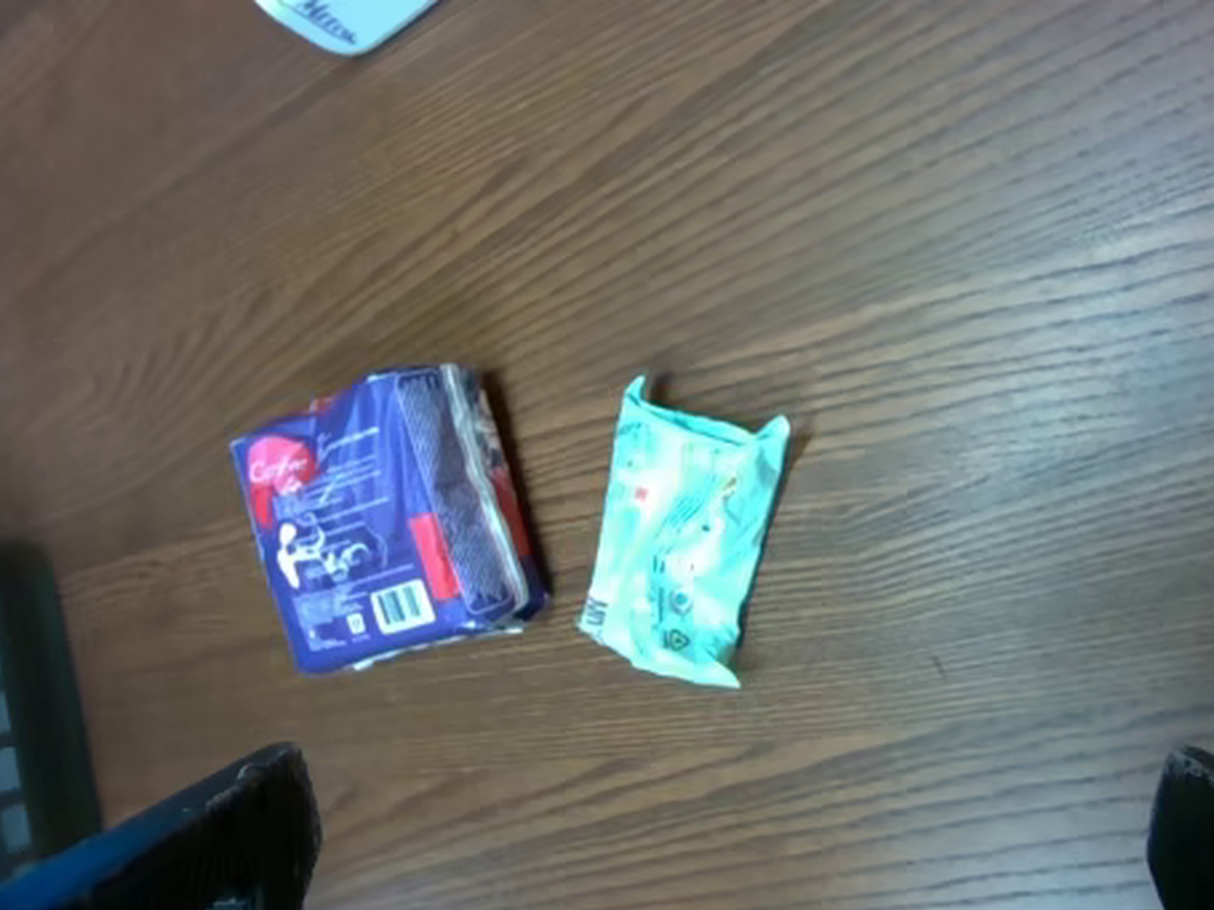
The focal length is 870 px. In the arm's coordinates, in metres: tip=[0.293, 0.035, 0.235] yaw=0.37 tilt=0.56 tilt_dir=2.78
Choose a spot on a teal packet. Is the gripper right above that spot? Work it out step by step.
Teal packet: pixel (684, 535)
Where the gripper would land: (1012, 535)
Gap right in the image ~ -0.121 m
Gap up in the image ~ -0.006 m
Image right, in the arm's axes = (cos(yaw), sin(yaw)) = (cos(0.37), sin(0.37)) = (0.932, 0.362)
Image up, in the arm's axes = (-sin(yaw), cos(yaw)) = (-0.362, 0.932)
Move = gap right * image right + gap up * image up = -0.121 * (0.932, 0.362) + (-0.006) * (-0.362, 0.932) = (-0.111, -0.049) m
New position = tip + move = (0.293, 0.035) + (-0.111, -0.049) = (0.182, -0.014) m
Distance to move = sqrt((-0.111)**2 + (-0.049)**2) = 0.121 m
Lined up (within 0.02 m)? 0.121 >= 0.02, so no
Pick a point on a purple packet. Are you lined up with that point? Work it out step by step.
Purple packet: pixel (393, 521)
Where the gripper would land: (1012, 535)
Gap right in the image ~ -0.253 m
Gap up in the image ~ -0.005 m
Image right, in the arm's axes = (cos(yaw), sin(yaw)) = (cos(0.37), sin(0.37)) = (0.932, 0.362)
Image up, in the arm's axes = (-sin(yaw), cos(yaw)) = (-0.362, 0.932)
Move = gap right * image right + gap up * image up = -0.253 * (0.932, 0.362) + (-0.005) * (-0.362, 0.932) = (-0.234, -0.096) m
New position = tip + move = (0.293, 0.035) + (-0.234, -0.096) = (0.059, -0.061) m
Distance to move = sqrt((-0.234)**2 + (-0.096)**2) = 0.253 m
Lined up (within 0.02 m)? 0.253 >= 0.02, so no
